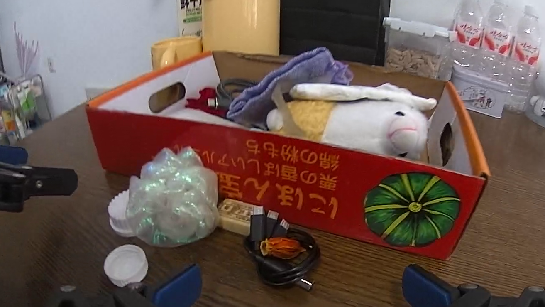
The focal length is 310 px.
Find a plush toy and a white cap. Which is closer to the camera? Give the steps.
Plush toy: at (382, 119), depth ≈ 20.1 cm
White cap: at (126, 266), depth ≈ 17.2 cm
Depths: 17.2 < 20.1
Closer to the camera: white cap
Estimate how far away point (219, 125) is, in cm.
18.9
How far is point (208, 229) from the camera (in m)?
0.194
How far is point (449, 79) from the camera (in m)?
0.516
